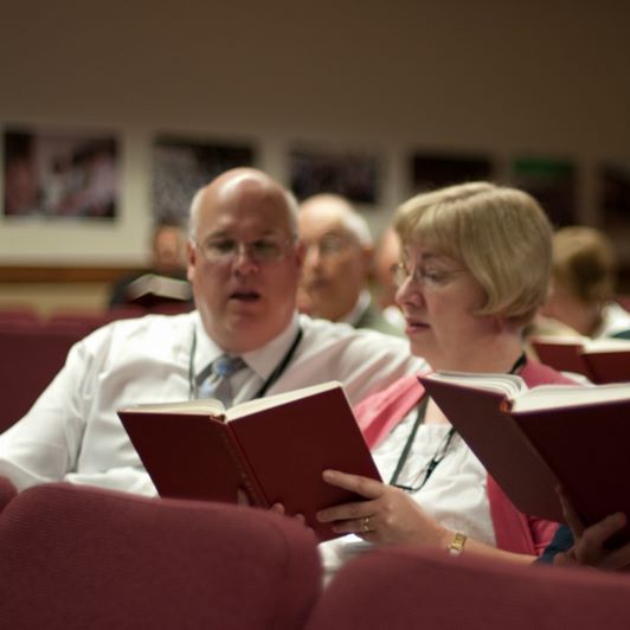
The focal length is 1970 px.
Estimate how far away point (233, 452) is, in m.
2.554
